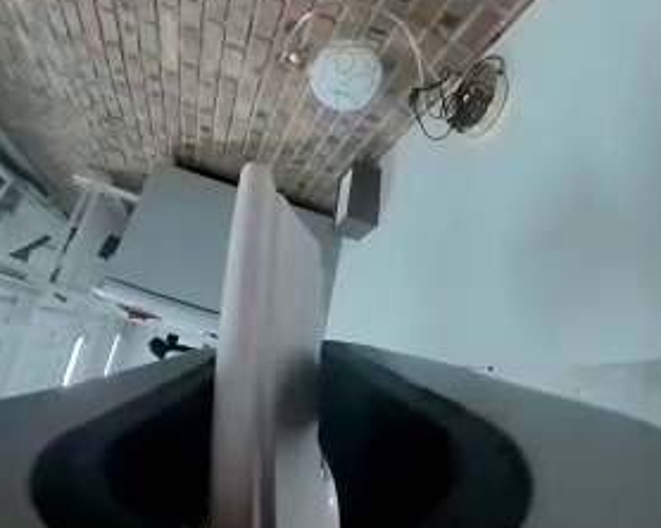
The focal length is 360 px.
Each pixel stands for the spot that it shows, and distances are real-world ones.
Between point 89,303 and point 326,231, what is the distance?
121.2 centimetres

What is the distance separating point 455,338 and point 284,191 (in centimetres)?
104.5

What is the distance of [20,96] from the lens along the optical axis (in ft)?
3.493

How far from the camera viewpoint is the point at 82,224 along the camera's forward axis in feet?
5.271

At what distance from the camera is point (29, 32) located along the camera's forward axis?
0.717 metres

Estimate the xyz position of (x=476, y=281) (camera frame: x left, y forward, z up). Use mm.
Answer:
(-240, 594, -35)

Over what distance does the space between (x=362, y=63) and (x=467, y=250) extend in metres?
0.376

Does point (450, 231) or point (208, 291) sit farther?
point (208, 291)

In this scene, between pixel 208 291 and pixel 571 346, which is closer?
pixel 571 346

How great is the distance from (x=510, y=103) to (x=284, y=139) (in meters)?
0.723

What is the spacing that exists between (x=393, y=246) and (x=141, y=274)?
863mm

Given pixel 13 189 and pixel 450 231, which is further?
pixel 13 189

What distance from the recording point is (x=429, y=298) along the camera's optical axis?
2.330ft

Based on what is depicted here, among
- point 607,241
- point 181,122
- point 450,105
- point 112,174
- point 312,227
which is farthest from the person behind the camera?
point 112,174

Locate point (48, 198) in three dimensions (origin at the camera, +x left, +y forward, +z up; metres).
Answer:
(2.114, 2.227, 0.392)

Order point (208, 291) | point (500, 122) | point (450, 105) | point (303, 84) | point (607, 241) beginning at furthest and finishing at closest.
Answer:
point (208, 291), point (303, 84), point (450, 105), point (500, 122), point (607, 241)

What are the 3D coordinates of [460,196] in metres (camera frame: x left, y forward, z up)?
(-0.255, 0.685, 0.125)

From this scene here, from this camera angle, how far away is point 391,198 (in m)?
0.973

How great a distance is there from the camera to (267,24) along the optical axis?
0.666 meters

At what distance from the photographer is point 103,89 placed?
963mm

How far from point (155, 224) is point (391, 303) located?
0.889 m

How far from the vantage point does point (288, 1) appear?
0.598 meters

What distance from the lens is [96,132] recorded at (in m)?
1.261
